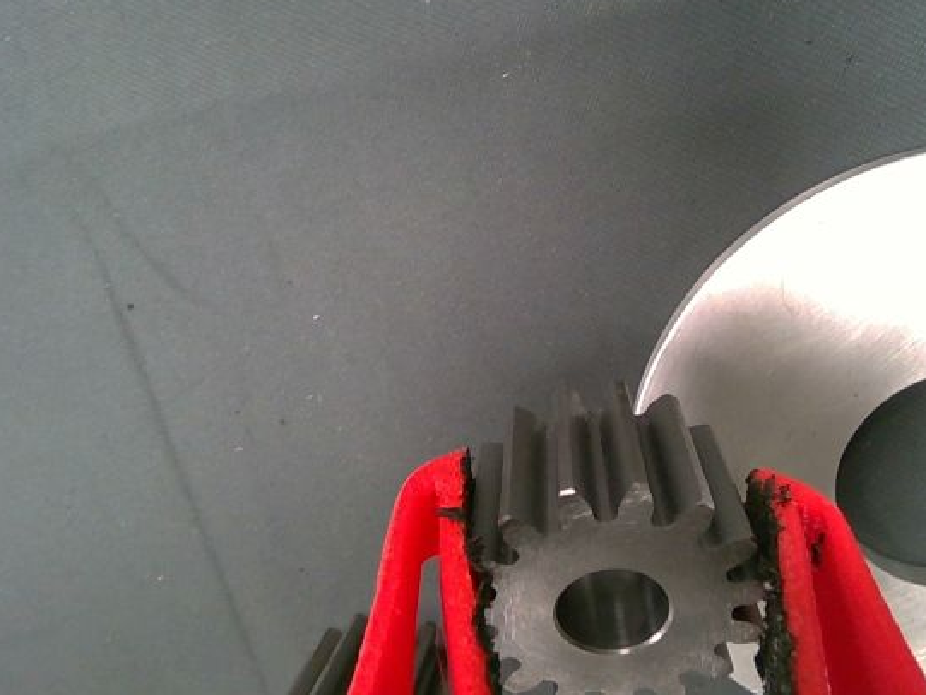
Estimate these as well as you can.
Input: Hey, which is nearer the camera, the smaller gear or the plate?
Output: smaller gear
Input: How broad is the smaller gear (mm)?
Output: 31
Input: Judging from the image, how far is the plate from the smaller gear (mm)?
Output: 71
